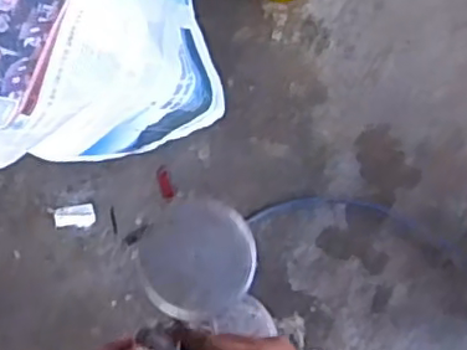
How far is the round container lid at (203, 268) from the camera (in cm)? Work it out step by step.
Edges: (196, 199), (196, 323)
Actual span ≈ 8.2 cm
Apparent span = 323 - 199 = 124 px
Focal length ≈ 740 px
Distance = focal length · actual span / apparent span = 740 · 8.2 / 124 = 48.9 cm
